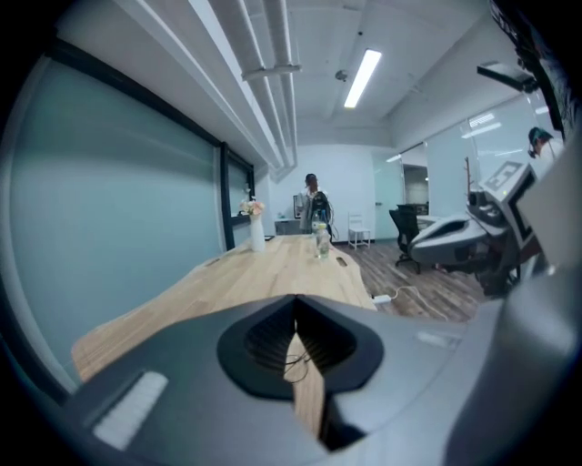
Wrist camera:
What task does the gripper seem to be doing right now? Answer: No clear task is under way, as the gripper is empty and pointed along a table.
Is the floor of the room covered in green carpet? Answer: No, it looks like brown wood.
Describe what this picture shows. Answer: A gripper's view along a light wooden table holding a vase of flowers and a clear bottle-like object, in an office-like room with people and equipment in the background.
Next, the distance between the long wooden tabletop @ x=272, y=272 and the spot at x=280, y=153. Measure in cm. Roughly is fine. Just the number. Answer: 242
